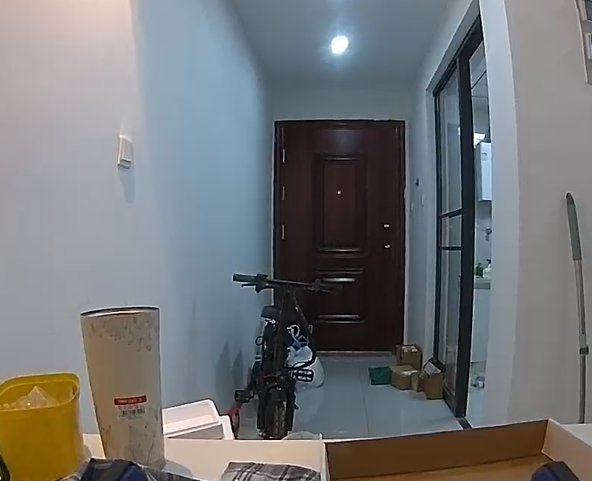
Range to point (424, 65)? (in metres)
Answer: 3.26
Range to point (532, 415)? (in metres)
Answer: 1.39
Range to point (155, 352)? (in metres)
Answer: 0.43
